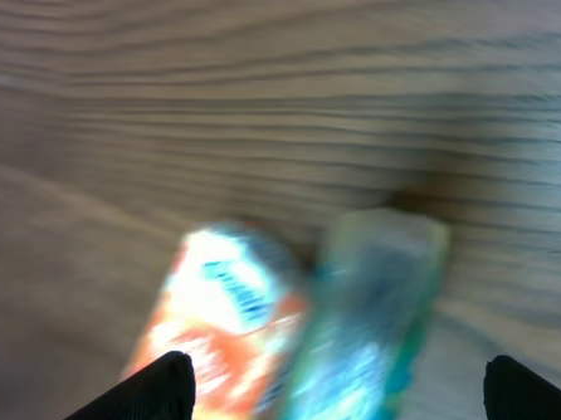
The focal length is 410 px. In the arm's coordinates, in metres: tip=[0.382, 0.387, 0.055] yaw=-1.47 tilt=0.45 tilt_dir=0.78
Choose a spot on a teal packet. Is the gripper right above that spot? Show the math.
Teal packet: at (380, 265)
Going straight down, the gripper lands at: (351, 359)
Error right in the picture: about 0.007 m
Error up in the picture: about 0.024 m
Picture right, in the arm's axes = (cos(yaw), sin(yaw)) = (cos(-1.47), sin(-1.47)) = (0.101, -0.995)
Picture up, in the arm's axes = (-sin(yaw), cos(yaw)) = (0.995, 0.101)
Move = error right * picture right + error up * picture up = 0.007 * (0.101, -0.995) + 0.024 * (0.995, 0.101) = (0.025, -0.005) m
Goal = tip + move = (0.382, 0.387) + (0.025, -0.005) = (0.407, 0.382) m
Length of the move = sqrt(0.025^2 + (-0.005)^2) = 0.025 m
Lined up (within 0.02 m)? 0.025 >= 0.02, so no
